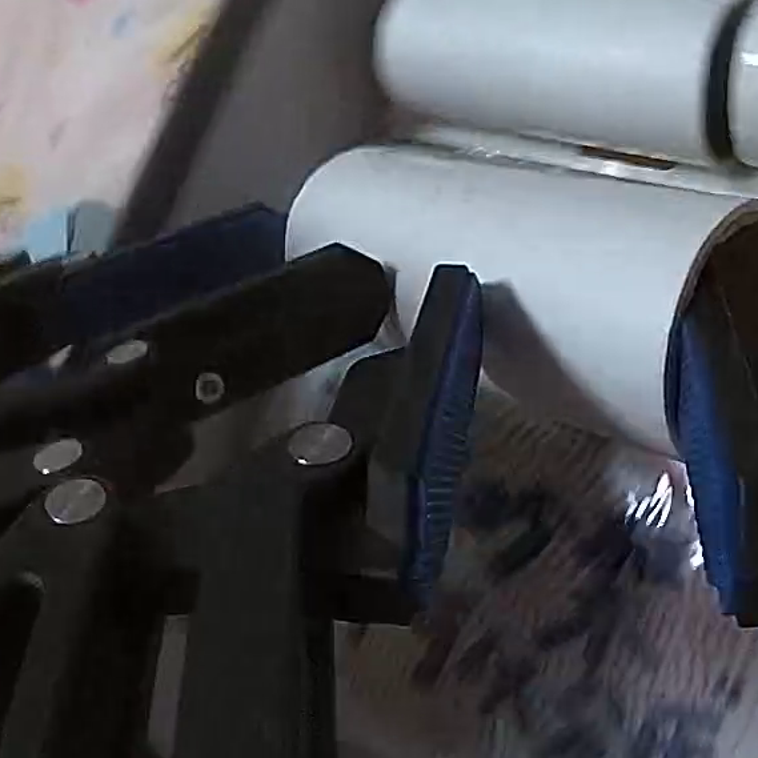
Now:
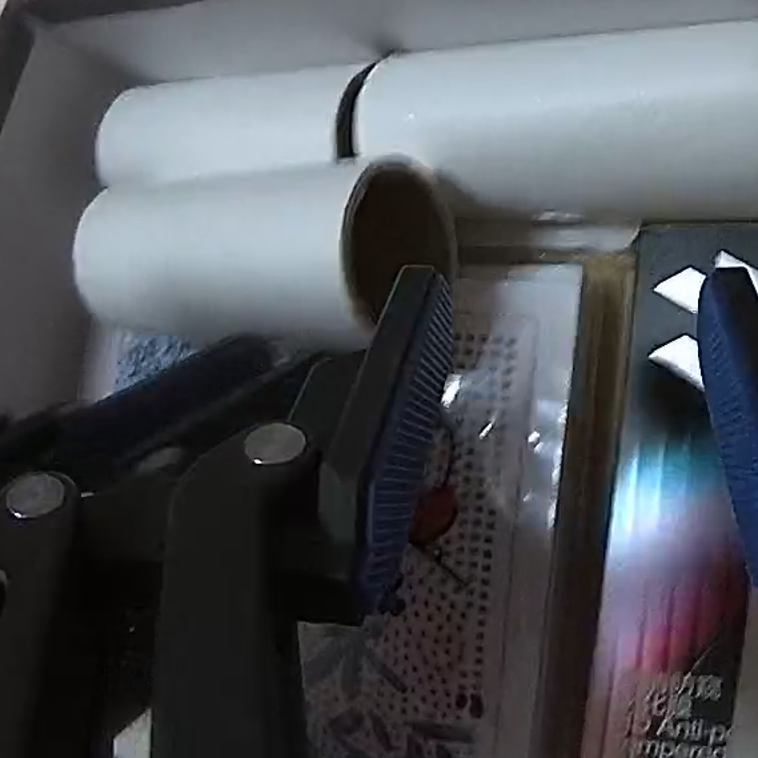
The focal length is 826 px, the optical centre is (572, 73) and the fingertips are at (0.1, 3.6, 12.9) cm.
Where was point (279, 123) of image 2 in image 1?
[632, 42]
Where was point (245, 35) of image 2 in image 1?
out of view
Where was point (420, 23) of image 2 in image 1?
out of view
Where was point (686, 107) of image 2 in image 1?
out of view
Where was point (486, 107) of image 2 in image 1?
out of view
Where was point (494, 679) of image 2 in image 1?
out of view
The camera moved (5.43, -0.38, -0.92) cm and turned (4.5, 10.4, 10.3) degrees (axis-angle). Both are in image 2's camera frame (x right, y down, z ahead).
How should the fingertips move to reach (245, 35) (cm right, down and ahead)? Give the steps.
Match in image 1: out of view, so can't triangulate
Estimated depth: about 20.2 cm
Right of the camera: about -8.5 cm
Down from the camera: about -1.0 cm
From the fingertips = (right, down, depth) - fingertips = (-8.5, -1.0, 20.2) - (0.1, 3.6, 12.9) = (-8.6, -4.6, 7.3) cm
Between the fingers? no
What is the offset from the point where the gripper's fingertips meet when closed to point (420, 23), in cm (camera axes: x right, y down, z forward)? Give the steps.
Match in image 1: out of view, so can't triangulate
Estimated depth: about 18.7 cm
Right of the camera = (x - centre x) * depth / focal length = (420 - 572) * 18.7 / 826 = -3.4 cm
Down from the camera = (y - centre y) * depth / focal length = (23 - 73) * 18.7 / 826 = -1.1 cm
From the fingertips = (right, down, depth) - fingertips = (-3.4, -1.1, 18.7) - (0.1, 3.6, 12.9) = (-3.5, -4.7, 5.8) cm
Between the fingers? no
